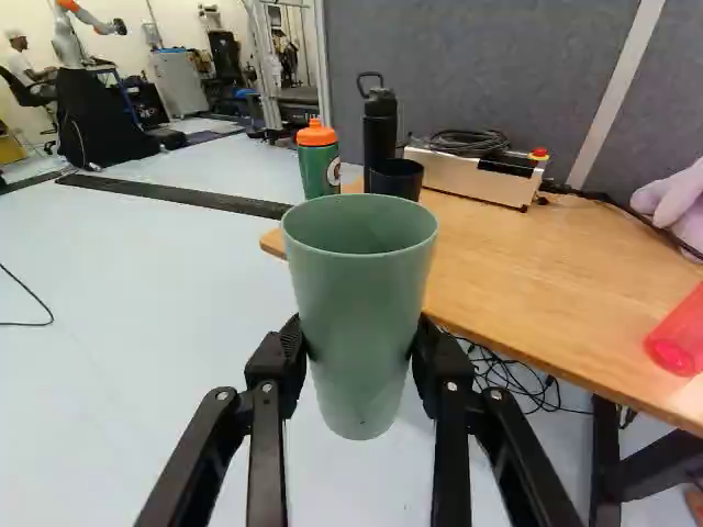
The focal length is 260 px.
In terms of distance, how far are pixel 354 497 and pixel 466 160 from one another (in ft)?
3.162

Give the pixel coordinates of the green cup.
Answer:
[365, 290]

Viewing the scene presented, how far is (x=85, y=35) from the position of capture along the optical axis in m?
3.735

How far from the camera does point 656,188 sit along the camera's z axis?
58.3 cm

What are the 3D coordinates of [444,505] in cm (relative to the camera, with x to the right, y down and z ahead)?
(2.5, 7.1, 7.9)

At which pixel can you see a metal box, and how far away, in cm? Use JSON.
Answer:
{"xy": [472, 177], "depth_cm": 65.4}

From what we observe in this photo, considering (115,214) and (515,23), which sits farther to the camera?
(115,214)

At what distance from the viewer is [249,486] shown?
8.4cm

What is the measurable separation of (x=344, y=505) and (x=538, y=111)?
1193mm

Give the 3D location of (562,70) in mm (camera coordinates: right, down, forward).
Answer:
(479, -486, 609)

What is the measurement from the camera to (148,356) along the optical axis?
1084 mm

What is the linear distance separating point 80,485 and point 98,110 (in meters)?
3.881

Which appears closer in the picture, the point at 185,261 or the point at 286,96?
the point at 185,261

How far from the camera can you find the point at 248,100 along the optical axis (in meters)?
3.235

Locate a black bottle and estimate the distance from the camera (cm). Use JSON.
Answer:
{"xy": [379, 123], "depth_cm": 52.8}

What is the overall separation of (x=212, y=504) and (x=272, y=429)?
0.033m

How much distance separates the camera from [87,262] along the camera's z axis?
1.585 metres

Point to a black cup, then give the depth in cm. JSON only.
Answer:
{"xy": [395, 179], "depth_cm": 38.6}

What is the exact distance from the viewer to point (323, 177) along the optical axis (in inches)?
18.43

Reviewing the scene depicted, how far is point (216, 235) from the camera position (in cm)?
182.2

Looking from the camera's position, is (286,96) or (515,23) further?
(286,96)
